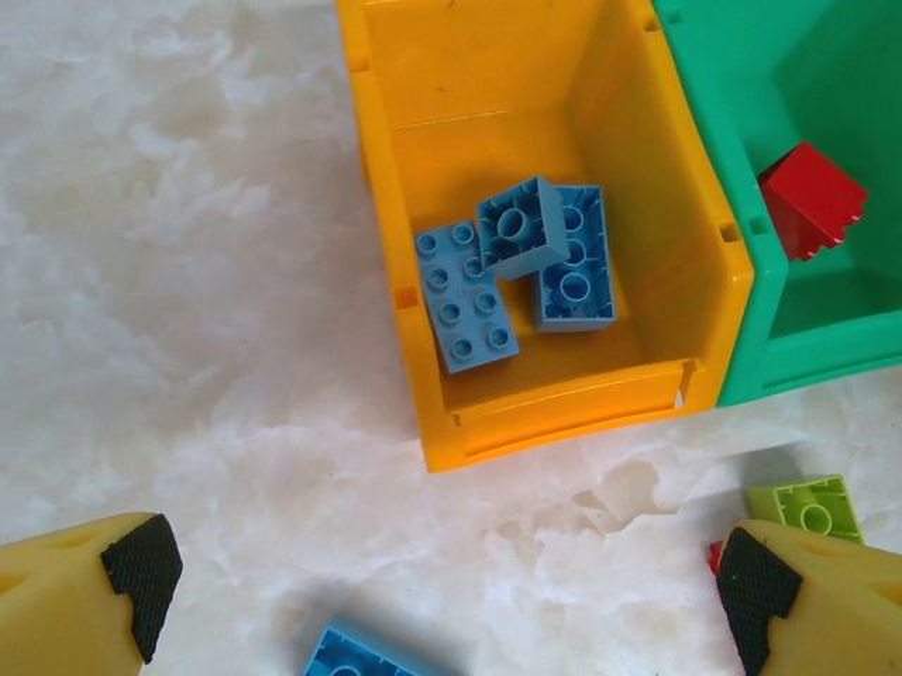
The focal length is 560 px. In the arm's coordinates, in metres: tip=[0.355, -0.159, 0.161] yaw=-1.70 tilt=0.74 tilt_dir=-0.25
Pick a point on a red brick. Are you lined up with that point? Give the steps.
Red brick: at (811, 197)
Spot straight below the gripper: (409, 518)
Gap right in the picture ~ 0.175 m
Gap up in the picture ~ 0.137 m
Picture right, in the arm's axes = (cos(yaw), sin(yaw)) = (cos(-1.70), sin(-1.70)) = (-0.129, -0.992)
Picture up, in the arm's axes = (-sin(yaw), cos(yaw)) = (0.992, -0.129)
Move = gap right * picture right + gap up * picture up = 0.175 * (-0.129, -0.992) + 0.137 * (0.992, -0.129) = (0.113, -0.191) m
Goal = tip + move = (0.355, -0.159) + (0.113, -0.191) = (0.468, -0.350) m
Distance to move = sqrt(0.113**2 + (-0.191)**2) = 0.222 m
Lined up (within 0.02 m)? 0.222 >= 0.02, so no
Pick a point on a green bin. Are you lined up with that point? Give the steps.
Green bin: at (789, 352)
Spot straight below the gripper: (409, 518)
Gap right in the picture ~ 0.146 m
Gap up in the picture ~ 0.062 m
Picture right, in the arm's axes = (cos(yaw), sin(yaw)) = (cos(-1.70), sin(-1.70)) = (-0.129, -0.992)
Picture up, in the arm's axes = (-sin(yaw), cos(yaw)) = (0.992, -0.129)
Move = gap right * picture right + gap up * picture up = 0.146 * (-0.129, -0.992) + 0.062 * (0.992, -0.129) = (0.043, -0.153) m
Goal = tip + move = (0.355, -0.159) + (0.043, -0.153) = (0.398, -0.312) m
Distance to move = sqrt(0.043**2 + (-0.153)**2) = 0.159 m
Lined up (within 0.02 m)? 0.159 >= 0.02, so no
